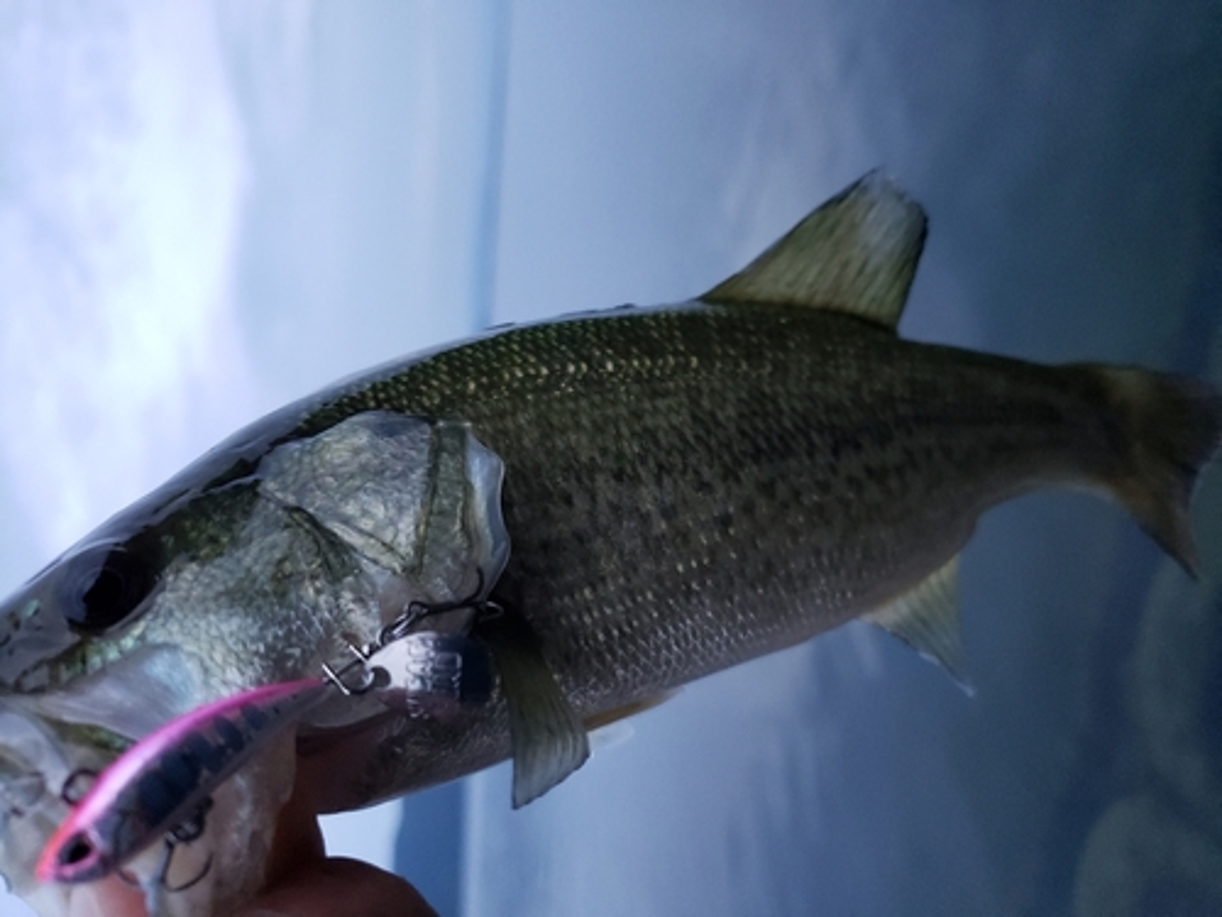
Camera-to-fishing lure at (x=238, y=737) range in millimeters? A rough figure will do. Number only.
149
distance from camera to the treble hook at (x=172, y=847) in millimeters? A rough figure will do. Number only.
151
Looking at this photo, what's the depth of the point at (x=59, y=629) in millimeters? A rough figure will do. Number only.
162
So how far away from us is the point at (x=509, y=659) in this picture in millimeters? A rough figure will do. Number only.
184
